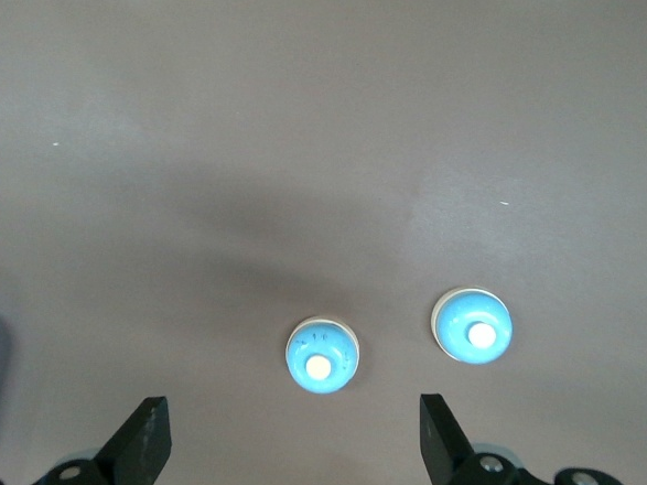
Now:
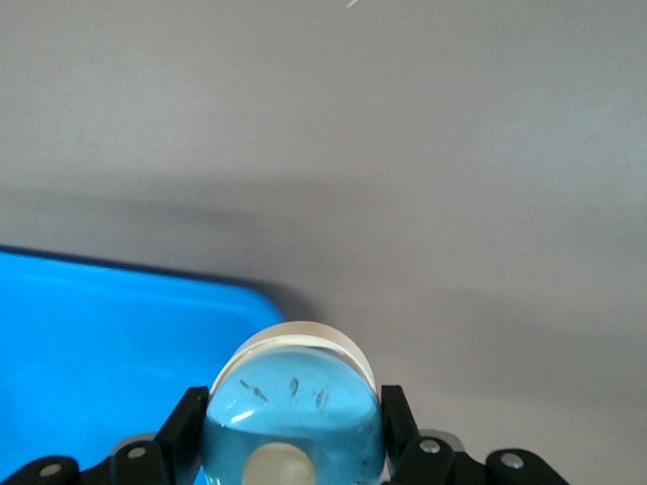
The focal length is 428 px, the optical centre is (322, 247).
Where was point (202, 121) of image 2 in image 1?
out of view
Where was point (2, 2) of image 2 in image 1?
out of view
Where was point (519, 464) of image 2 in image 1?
on the gripper
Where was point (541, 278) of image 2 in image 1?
[149, 333]
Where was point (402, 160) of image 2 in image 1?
[78, 243]
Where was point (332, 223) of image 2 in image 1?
[31, 274]
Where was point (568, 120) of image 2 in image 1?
[171, 241]
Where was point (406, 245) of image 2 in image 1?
[74, 297]
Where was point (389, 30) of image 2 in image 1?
[80, 164]
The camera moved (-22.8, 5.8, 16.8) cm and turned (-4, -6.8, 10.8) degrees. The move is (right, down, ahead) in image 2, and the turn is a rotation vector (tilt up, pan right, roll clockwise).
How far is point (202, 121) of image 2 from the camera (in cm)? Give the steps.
Same point in image 1: out of view, so can't triangulate
Depth ≈ 27.5 cm
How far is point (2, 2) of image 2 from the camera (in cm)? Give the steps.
Same point in image 1: out of view, so can't triangulate
Depth ≈ 28.8 cm
